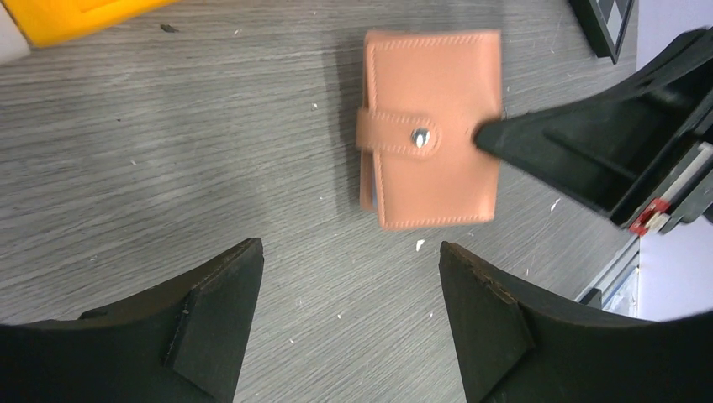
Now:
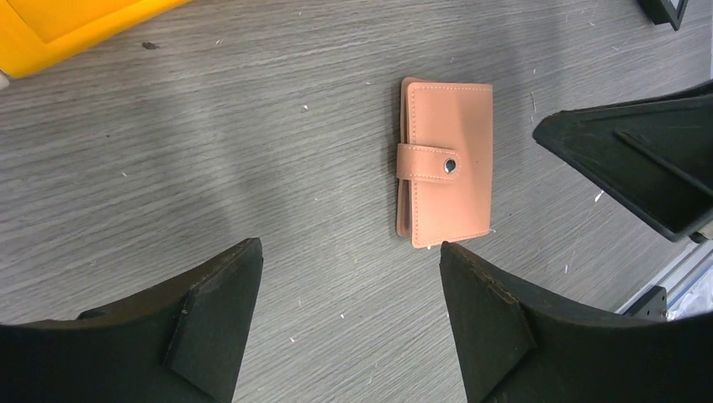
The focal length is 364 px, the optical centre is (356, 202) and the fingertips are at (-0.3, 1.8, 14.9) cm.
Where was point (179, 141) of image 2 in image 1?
[192, 131]
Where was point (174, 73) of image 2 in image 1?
[191, 59]
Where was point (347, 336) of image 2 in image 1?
[343, 336]
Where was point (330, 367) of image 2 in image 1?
[325, 368]
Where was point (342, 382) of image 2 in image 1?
[336, 383]
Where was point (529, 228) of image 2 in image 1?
[499, 233]
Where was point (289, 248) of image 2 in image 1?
[294, 246]
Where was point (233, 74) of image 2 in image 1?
[249, 66]
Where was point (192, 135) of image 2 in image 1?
[205, 125]
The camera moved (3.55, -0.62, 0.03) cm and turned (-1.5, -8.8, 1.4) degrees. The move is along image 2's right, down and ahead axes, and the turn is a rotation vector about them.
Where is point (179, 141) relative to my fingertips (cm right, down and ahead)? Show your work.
Same point in image 1: (192, 131)
Lens distortion: small
With the camera's turn undone = (192, 131) rotated by (1.5, 8.8, -1.4) degrees = (253, 128)
Shift in x = 253 − 179 = 74 px
Pixels from centre = 253 − 356 = -103 px
Depth = (focal length × move right − pixels from centre × move ahead) / shift = (364 × 3.55 − (-103) × 0.03) / 74 = (1292.2 − (-3.09)) / 74 = 1295.29 / 74 = 17.5 cm
Right of the camera = (x − centre x) × depth / focal length = (179 − 356) × 17.5 / 364 = -8.5 cm
Down from the camera = (y − centre y) × depth / focal length = (141 − 202) × 17.5 / 364 = -2.9 cm
Offset = (right, down, depth) − fingertips = (-8.5, -2.9, 17.5) − (-0.3, 1.8, 14.9) = (-8.2, -4.7, 2.6) cm
Between the fingers? no
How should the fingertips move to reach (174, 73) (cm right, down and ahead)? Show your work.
Same point in image 1: (191, 59)
Lens distortion: small
With the camera's turn undone = (191, 59) rotated by (1.5, 8.8, -1.4) degrees = (250, 59)
Shift in x = 250 − 174 = 76 px
Pixels from centre = 250 − 356 = -106 px
Depth = (focal length × move right − pixels from centre × move ahead) / shift = (364 × 3.55 − (-106) × 0.03) / 76 = (1292.2 − (-3.18)) / 76 = 1295.38 / 76 = 17.0 cm
Right of the camera = (x − centre x) × depth / focal length = (174 − 356) × 17.0 / 364 = -8.5 cm
Down from the camera = (y − centre y) × depth / focal length = (73 − 202) × 17.0 / 364 = -6.0 cm
Offset = (right, down, depth) − fingertips = (-8.5, -6.0, 17.0) − (-0.3, 1.8, 14.9) = (-8.2, -7.8, 2.1) cm
Between the fingers? no
